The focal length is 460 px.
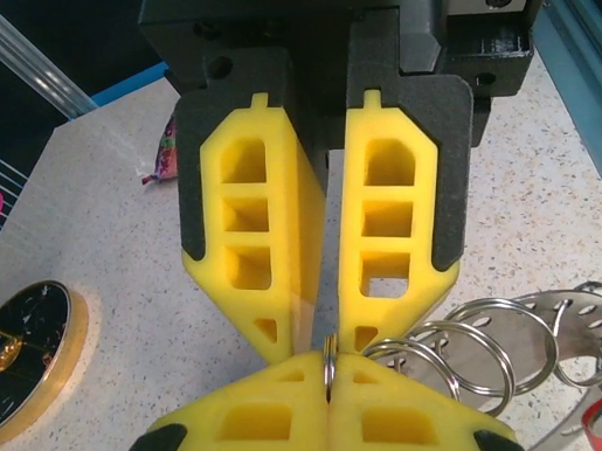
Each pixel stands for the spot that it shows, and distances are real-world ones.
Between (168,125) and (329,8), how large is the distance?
18.20 inches

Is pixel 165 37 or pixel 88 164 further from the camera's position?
pixel 88 164

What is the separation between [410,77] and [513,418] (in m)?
0.21

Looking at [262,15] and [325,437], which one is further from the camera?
[262,15]

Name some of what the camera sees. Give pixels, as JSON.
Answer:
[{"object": "perforated metal strip", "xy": [576, 307]}]

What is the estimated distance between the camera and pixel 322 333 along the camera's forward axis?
31.7 centimetres

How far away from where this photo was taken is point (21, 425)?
1.314 ft

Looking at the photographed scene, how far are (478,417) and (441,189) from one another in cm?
4.4

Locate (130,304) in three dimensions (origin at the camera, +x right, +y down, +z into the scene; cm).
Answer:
(-15.8, 7.3, 43.1)

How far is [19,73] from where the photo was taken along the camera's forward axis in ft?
2.42

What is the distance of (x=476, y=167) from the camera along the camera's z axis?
329 mm

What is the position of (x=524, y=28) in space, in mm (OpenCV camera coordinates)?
(57, -50, 112)

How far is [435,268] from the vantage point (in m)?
0.09

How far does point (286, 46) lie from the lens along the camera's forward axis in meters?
0.11

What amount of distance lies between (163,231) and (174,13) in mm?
384

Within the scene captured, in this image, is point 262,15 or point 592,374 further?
point 592,374

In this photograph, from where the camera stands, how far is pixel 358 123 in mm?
95

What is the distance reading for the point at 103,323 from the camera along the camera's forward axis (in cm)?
43.5
